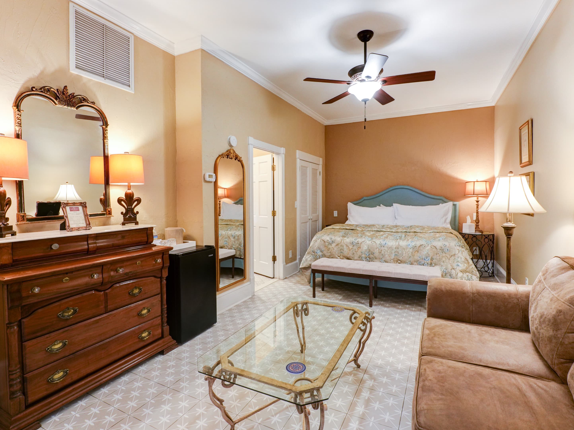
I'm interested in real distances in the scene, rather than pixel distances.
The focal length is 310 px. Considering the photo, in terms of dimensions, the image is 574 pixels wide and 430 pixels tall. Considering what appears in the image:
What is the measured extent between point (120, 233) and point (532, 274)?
3715 millimetres

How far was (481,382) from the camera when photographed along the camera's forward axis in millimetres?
1243

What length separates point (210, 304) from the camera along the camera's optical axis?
2938mm

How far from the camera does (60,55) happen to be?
2.31 metres

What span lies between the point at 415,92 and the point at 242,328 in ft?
14.1

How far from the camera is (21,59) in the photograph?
2091 mm

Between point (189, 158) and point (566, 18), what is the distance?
3.29 m

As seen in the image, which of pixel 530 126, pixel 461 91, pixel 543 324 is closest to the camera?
pixel 543 324

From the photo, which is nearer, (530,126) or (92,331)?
(92,331)

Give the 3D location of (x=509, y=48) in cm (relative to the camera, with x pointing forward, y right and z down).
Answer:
(330, 241, -180)

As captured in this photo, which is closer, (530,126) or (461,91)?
(530,126)

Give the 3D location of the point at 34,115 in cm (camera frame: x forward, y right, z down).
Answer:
(216, -175, -69)

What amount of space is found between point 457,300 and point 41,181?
9.52 ft

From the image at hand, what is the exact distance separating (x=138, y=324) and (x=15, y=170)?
1.29m

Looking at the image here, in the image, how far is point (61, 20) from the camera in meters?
2.31

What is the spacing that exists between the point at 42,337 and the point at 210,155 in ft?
6.72

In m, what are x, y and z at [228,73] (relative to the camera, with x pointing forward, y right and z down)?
(3.50, -0.65, -1.60)

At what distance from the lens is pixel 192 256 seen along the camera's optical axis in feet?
8.96

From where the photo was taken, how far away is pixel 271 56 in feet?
11.3

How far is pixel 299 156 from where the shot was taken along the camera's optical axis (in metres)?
5.14

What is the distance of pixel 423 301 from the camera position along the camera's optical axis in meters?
3.66

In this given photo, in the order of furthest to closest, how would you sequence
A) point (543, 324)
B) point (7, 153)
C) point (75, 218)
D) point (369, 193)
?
1. point (369, 193)
2. point (75, 218)
3. point (7, 153)
4. point (543, 324)

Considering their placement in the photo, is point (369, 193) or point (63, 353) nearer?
point (63, 353)
